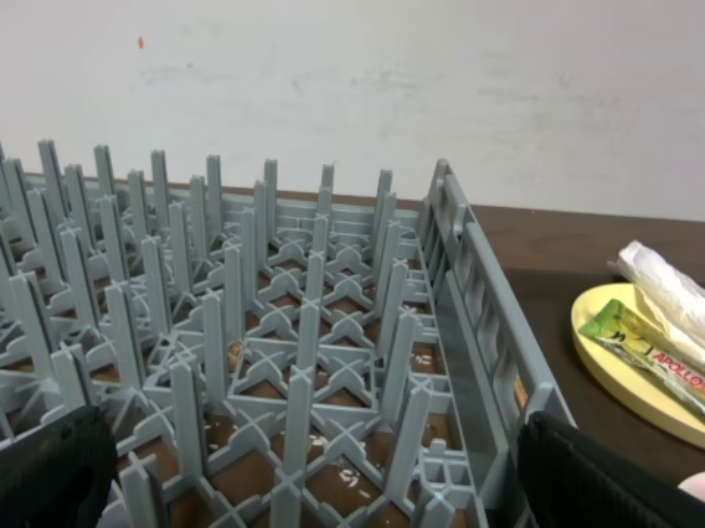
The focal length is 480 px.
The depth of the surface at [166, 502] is 23.8 centimeters.
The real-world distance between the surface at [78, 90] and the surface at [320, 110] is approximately 28.8 centimeters.
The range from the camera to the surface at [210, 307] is 25.4 centimeters.
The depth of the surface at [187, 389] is 21.3 centimeters.
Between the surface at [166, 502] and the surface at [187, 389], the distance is 7.3 centimeters.
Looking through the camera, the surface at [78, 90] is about 53.9 centimeters away.
